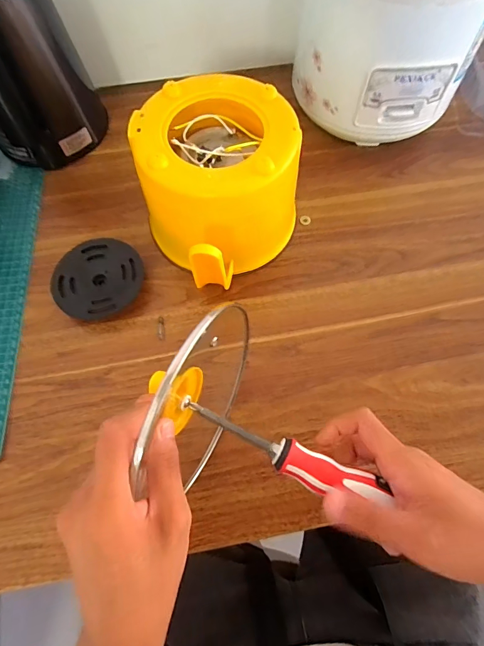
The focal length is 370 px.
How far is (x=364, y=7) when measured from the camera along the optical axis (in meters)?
0.358

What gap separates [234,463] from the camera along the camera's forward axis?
1.102 feet

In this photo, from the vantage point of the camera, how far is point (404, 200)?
447 millimetres

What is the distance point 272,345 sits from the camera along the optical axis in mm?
380

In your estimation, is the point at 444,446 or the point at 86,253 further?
the point at 86,253

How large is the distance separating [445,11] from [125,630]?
0.539m

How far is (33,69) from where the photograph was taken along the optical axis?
0.417 meters

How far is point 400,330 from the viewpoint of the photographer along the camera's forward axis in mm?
385

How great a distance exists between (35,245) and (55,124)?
0.510 feet

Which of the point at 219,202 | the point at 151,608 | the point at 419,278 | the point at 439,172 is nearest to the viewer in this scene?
the point at 151,608

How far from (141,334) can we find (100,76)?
0.395 meters

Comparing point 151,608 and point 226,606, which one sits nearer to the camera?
point 151,608

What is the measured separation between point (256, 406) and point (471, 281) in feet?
0.891

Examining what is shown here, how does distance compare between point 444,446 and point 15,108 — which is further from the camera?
point 15,108

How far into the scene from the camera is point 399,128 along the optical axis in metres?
0.445

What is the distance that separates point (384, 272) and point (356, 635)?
38.5 cm

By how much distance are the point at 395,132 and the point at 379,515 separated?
42.9 centimetres

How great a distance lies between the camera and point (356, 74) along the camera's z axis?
0.403 metres

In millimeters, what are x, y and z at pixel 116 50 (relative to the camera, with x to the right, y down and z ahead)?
(-171, -370, 507)

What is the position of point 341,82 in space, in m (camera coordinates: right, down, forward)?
(0.112, -0.270, 0.419)

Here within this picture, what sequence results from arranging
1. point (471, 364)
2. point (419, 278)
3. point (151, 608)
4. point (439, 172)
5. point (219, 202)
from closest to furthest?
point (151, 608) < point (219, 202) < point (471, 364) < point (419, 278) < point (439, 172)

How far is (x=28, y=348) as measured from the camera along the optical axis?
0.383 metres

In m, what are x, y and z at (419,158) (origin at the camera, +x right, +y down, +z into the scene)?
(0.231, -0.214, 0.485)
